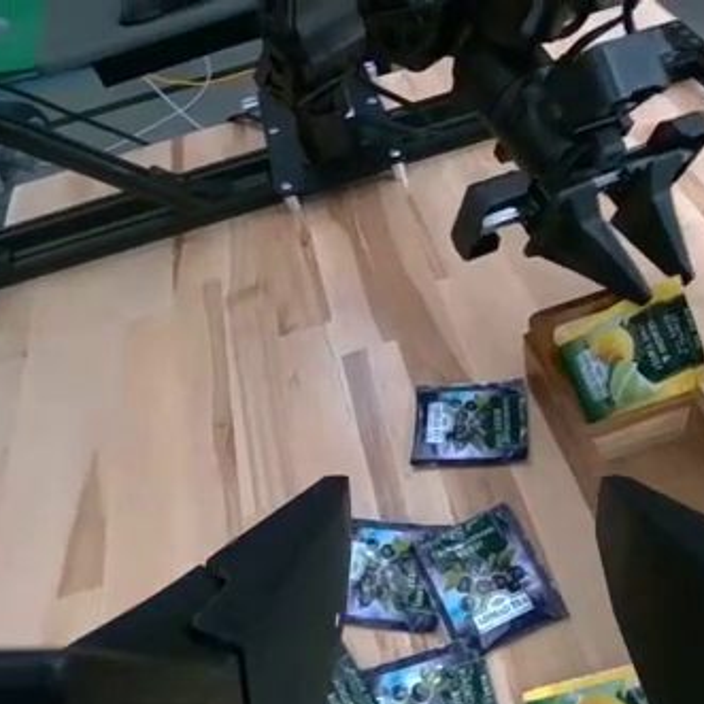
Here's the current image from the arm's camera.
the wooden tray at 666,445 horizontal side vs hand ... right
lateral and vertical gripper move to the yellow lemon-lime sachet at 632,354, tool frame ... right: 11.3 centimeters; down: 6.9 centimeters
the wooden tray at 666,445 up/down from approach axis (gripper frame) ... down: 12.3 centimeters
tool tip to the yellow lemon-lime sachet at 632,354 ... 32.1 centimeters
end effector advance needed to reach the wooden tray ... 28.0 centimeters
